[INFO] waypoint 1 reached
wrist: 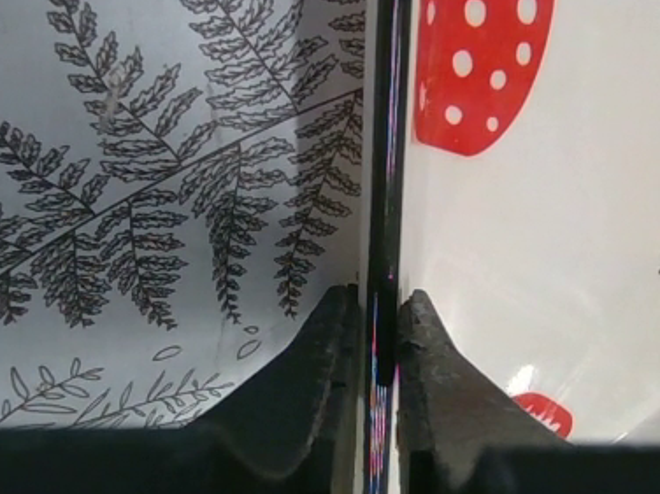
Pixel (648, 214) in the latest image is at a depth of 20.5 centimetres.
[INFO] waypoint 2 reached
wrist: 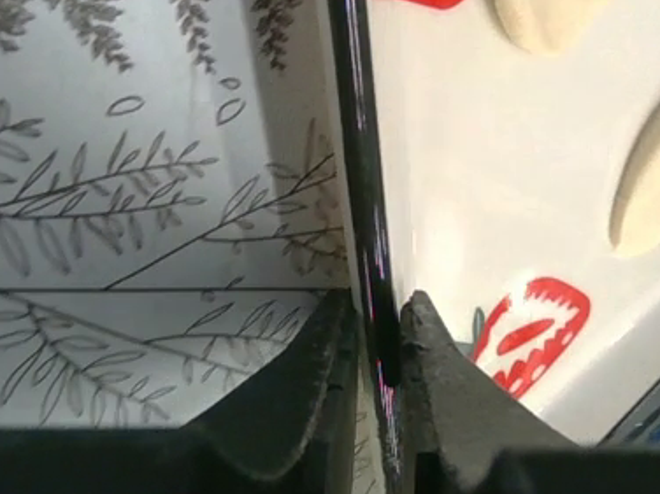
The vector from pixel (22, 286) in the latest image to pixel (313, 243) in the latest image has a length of 5.1 centimetres.
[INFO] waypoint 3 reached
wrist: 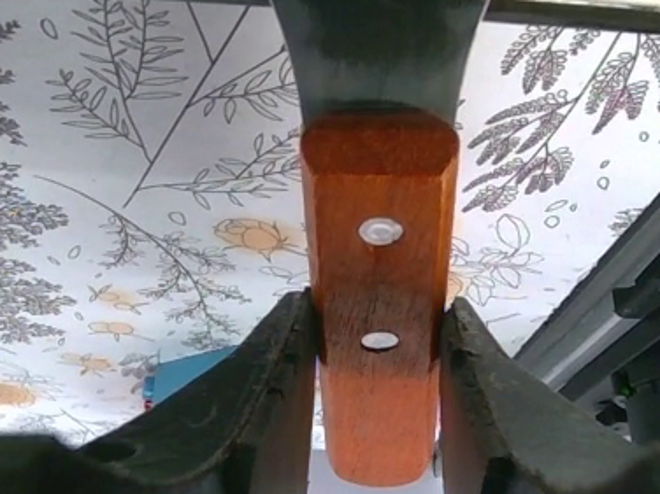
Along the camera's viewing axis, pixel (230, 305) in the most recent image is 25.3 centimetres out.
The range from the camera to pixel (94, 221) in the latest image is 20.0 centimetres.
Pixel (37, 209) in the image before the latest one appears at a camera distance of 10.3 centimetres.
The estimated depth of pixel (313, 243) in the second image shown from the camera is 13.9 centimetres.
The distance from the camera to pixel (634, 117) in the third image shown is 15.2 centimetres.
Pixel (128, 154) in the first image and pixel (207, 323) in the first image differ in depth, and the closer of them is pixel (128, 154) in the first image.
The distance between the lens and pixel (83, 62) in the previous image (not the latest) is 9.7 centimetres.
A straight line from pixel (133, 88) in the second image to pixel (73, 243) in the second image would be 2.3 centimetres long.
